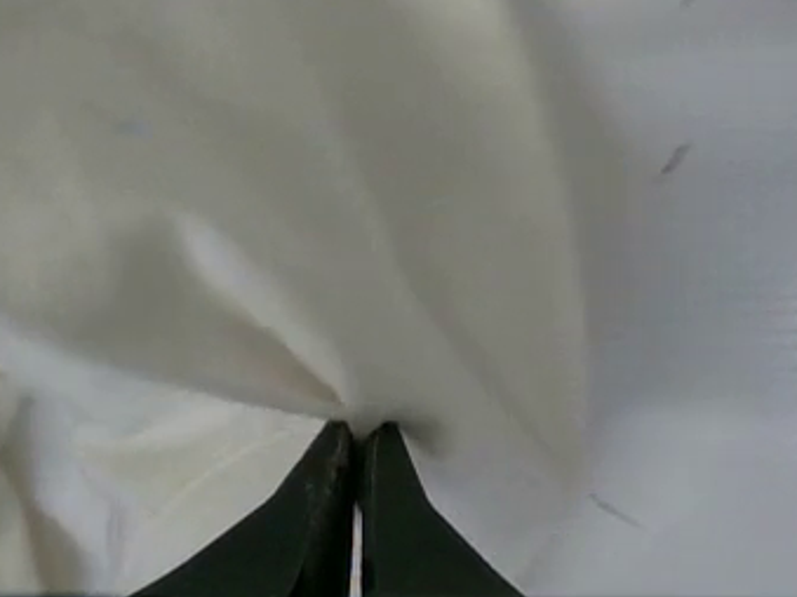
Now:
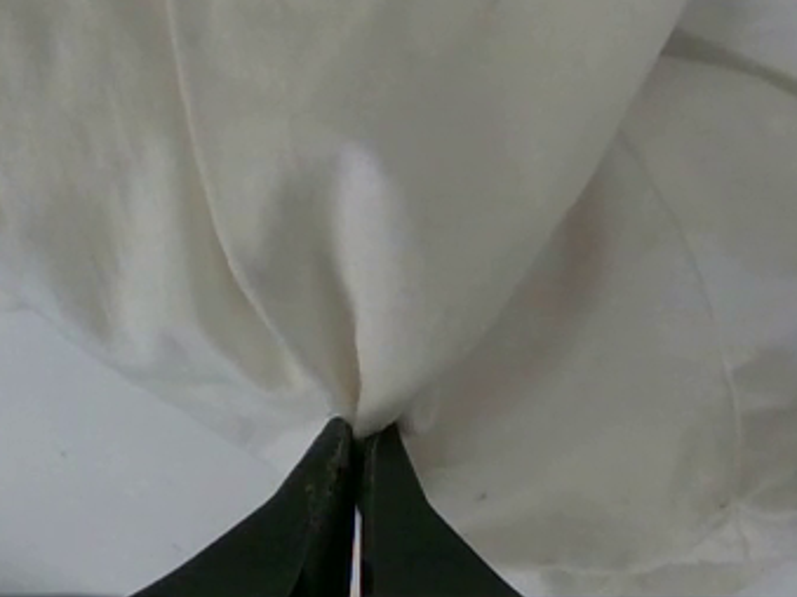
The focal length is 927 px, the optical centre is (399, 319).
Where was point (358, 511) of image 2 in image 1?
on the gripper
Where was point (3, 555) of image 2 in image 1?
out of view
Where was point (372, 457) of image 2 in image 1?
on the gripper
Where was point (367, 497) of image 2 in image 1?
on the gripper
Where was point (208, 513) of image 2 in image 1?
out of view
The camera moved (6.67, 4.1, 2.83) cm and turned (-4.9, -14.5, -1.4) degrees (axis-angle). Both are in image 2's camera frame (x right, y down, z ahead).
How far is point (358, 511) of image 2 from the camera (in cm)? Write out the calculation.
Match in image 1: it moves with the camera, so can't triangulate
Depth ≈ 10.7 cm
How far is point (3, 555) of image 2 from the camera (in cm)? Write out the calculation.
Match in image 1: out of view, so can't triangulate
Depth ≈ 41.9 cm
